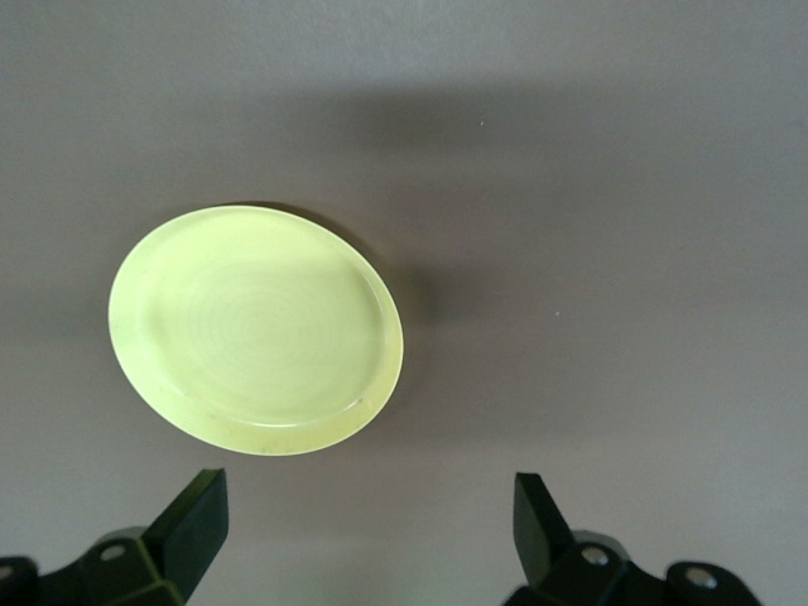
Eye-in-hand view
(1) Specify the displacement of the fingertips to the yellow plate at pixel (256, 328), resolved along the gripper's left-right, up-down and forward-back axes. Reply in plain English.
Solution: 88 millimeters to the left, 25 millimeters up and 166 millimeters forward from the fingertips.
